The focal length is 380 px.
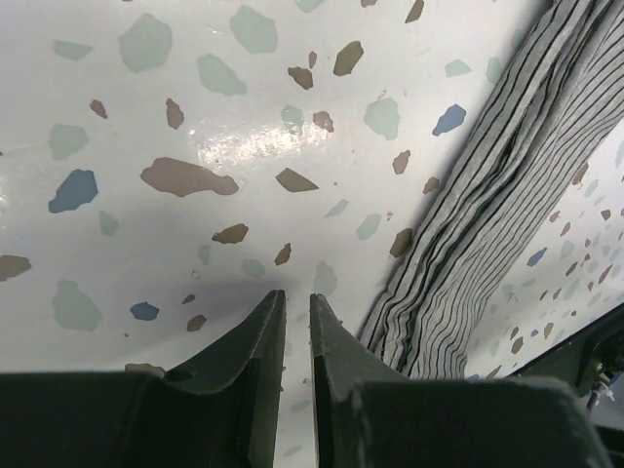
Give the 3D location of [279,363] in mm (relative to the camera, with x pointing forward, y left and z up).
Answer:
(124, 13, -41)

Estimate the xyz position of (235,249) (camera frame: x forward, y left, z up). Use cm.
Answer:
(14.4, 3.1, -0.5)

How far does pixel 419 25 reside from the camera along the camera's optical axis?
0.141m

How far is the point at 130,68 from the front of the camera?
10.4 cm

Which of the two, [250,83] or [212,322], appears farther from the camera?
[212,322]

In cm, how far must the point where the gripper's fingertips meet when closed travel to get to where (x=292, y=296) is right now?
2.0

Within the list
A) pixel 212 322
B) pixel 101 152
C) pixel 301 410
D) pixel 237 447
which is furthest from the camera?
pixel 301 410

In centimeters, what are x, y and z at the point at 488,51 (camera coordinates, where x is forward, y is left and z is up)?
(16.3, -7.4, 8.0)

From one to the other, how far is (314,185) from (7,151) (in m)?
0.095

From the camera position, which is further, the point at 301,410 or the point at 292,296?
the point at 301,410

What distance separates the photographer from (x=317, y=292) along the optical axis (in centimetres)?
17.4

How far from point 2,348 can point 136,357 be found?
0.041m

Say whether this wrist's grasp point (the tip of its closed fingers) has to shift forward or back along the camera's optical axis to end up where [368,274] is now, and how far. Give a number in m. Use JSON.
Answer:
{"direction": "forward", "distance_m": 0.037}

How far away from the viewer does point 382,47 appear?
138 mm

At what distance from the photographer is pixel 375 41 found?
0.445 ft

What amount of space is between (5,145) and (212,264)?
7.0cm

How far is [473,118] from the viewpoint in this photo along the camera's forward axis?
0.575 ft

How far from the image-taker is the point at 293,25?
0.120 metres

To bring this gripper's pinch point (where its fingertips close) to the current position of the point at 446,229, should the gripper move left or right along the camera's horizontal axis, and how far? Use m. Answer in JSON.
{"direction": "right", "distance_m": 0.069}

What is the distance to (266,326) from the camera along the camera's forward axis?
103mm

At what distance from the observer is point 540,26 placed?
166 millimetres

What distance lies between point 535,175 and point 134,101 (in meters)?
0.203

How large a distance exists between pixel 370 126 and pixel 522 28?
0.283 ft

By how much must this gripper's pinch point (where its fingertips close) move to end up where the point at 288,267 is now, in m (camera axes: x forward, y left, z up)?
(0.012, 0.005, 0.012)

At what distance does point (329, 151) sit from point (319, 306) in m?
0.060

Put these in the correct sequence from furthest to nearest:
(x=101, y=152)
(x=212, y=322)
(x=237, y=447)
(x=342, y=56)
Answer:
(x=212, y=322)
(x=342, y=56)
(x=101, y=152)
(x=237, y=447)

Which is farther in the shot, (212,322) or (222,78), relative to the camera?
(212,322)
